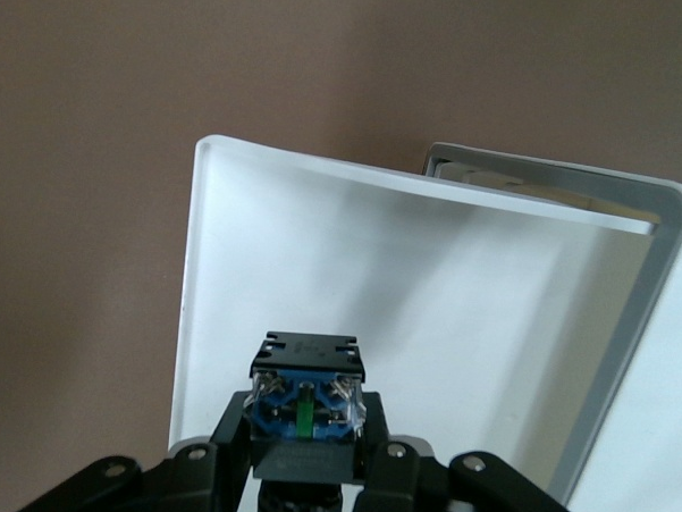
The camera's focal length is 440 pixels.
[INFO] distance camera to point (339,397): 134 mm.
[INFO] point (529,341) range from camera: 243 mm.
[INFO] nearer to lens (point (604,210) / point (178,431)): Point (604,210).
